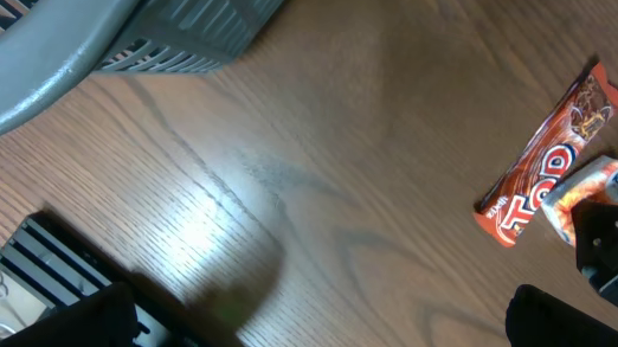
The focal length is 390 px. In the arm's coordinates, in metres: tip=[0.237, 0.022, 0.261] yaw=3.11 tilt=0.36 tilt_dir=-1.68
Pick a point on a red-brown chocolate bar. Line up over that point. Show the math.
Red-brown chocolate bar: pixel (590, 104)
Going straight down, the gripper lands at: (311, 177)
Gap right in the image ≈ 0.245 m
Gap up in the image ≈ 0.070 m
Image right, in the arm's axes = (cos(yaw), sin(yaw)) = (cos(3.11), sin(3.11)) = (-1.000, 0.032)
Image up, in the arm's axes = (-sin(yaw), cos(yaw)) = (-0.032, -1.000)
Move = gap right * image right + gap up * image up = 0.245 * (-1.000, 0.032) + 0.070 * (-0.032, -1.000) = (-0.247, -0.062) m
Goal = tip + move = (0.237, 0.022) + (-0.247, -0.062) = (-0.010, -0.040) m
Length of the move = sqrt((-0.247)^2 + (-0.062)^2) = 0.255 m
Lined up before the move (within 0.02 m)? 0.255 >= 0.02, so no
